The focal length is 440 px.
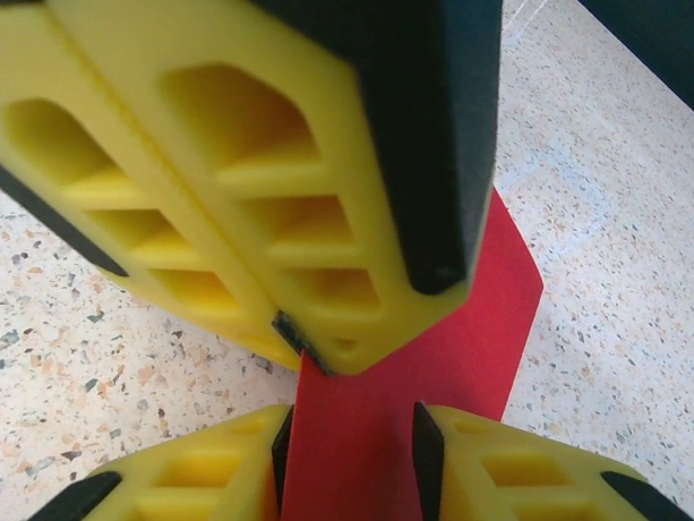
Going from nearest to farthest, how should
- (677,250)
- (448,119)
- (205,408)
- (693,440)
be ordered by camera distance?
(448,119)
(205,408)
(693,440)
(677,250)

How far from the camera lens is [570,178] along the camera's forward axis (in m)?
0.247

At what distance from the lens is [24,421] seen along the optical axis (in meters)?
0.096

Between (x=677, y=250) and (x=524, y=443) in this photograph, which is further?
(x=677, y=250)

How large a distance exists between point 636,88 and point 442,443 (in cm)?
41.8

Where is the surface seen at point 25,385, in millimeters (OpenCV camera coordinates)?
(-72, 28, 99)

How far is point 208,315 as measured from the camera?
6.3cm

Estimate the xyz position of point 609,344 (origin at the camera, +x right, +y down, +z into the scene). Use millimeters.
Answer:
(113, 36, 188)

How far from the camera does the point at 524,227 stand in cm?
20.6

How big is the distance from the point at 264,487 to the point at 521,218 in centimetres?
17.9

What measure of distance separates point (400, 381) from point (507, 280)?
7.8 centimetres

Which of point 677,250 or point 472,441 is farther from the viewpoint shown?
point 677,250

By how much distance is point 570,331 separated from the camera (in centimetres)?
18.3

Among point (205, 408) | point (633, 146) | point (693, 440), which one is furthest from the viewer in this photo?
point (633, 146)

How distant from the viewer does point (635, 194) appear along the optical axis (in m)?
0.271

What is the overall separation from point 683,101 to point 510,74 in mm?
295

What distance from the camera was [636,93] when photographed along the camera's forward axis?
368 millimetres

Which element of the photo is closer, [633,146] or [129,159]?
[129,159]

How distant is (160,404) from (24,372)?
3.0cm

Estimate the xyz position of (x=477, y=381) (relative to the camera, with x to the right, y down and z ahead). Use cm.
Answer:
(4.1, 3.8, 13.8)

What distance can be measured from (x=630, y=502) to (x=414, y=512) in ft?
0.210

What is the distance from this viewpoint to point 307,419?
7.4cm

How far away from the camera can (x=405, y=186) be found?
0.034 meters
